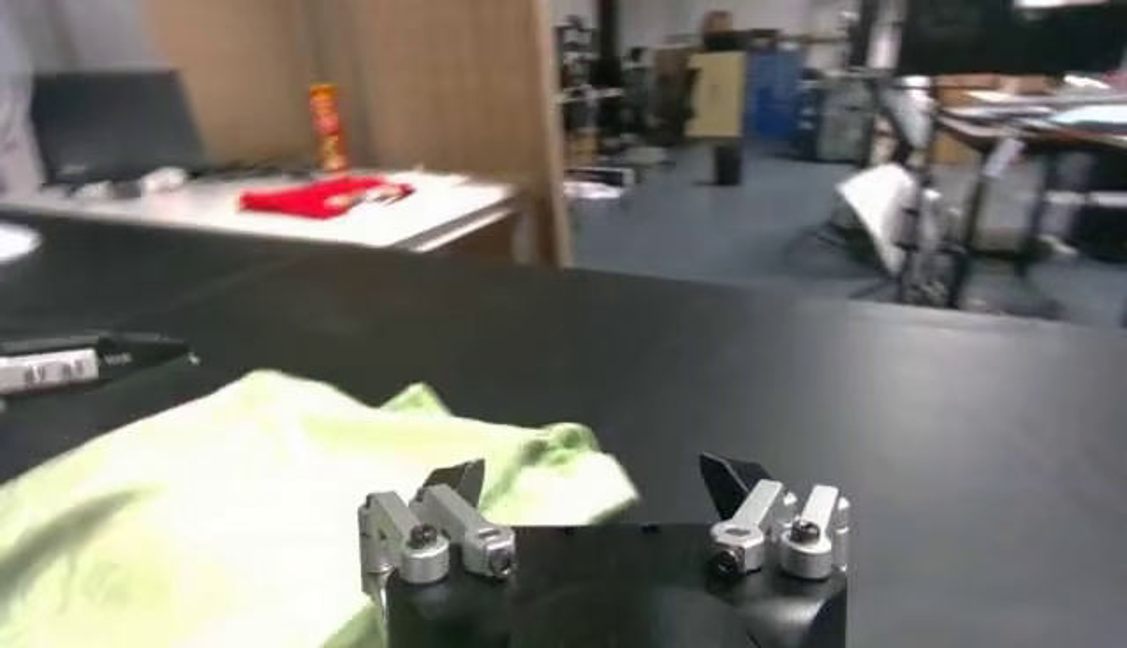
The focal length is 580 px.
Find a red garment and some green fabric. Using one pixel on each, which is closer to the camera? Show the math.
Red garment: pixel (323, 201), depth ≈ 102.3 cm
Green fabric: pixel (178, 534), depth ≈ 26.7 cm
Comparison: 26.7 < 102.3
Answer: green fabric
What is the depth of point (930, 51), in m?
1.758
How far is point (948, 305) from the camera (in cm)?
196.3
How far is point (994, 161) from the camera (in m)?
1.686
